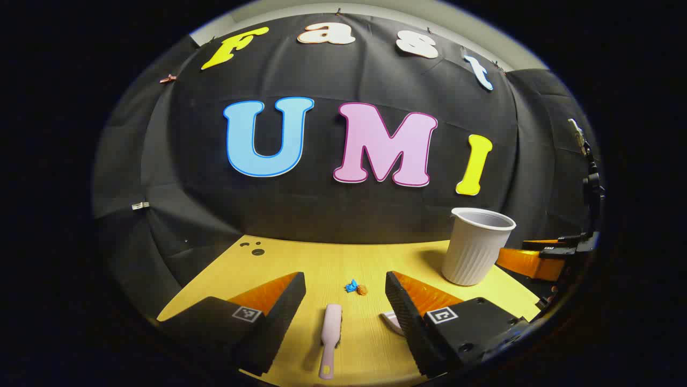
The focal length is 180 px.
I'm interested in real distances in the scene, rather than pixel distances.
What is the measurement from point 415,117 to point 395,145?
5.71 inches

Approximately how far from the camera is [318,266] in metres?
0.56

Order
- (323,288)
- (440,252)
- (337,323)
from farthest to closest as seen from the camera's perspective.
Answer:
(440,252) > (323,288) > (337,323)

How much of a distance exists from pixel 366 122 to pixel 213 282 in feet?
2.62

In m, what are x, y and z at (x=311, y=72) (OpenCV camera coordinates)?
(-0.117, -0.507, 0.454)

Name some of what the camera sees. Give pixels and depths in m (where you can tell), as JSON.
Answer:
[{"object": "yellow desktop", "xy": [322, 263], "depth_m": 0.575}, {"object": "pink small broom", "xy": [330, 338]}, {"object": "bin", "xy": [476, 246], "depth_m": 0.336}, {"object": "dustpan", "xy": [390, 321], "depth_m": 0.292}, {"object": "blue scrap", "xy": [351, 286], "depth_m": 0.436}]

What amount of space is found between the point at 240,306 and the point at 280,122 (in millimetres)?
598

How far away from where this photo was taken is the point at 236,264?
501 millimetres

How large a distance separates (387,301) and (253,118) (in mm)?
800

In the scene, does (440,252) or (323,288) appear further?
(440,252)

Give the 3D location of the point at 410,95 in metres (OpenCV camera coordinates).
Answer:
(0.243, -0.420, 0.490)

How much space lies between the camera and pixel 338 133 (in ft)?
1.79

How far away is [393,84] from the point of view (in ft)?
1.56

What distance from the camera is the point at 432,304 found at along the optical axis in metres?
0.08

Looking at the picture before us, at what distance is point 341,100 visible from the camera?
0.50 meters

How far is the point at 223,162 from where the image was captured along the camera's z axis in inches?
21.53

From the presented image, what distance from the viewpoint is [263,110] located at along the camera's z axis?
1.619ft

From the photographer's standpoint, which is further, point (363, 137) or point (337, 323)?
point (363, 137)
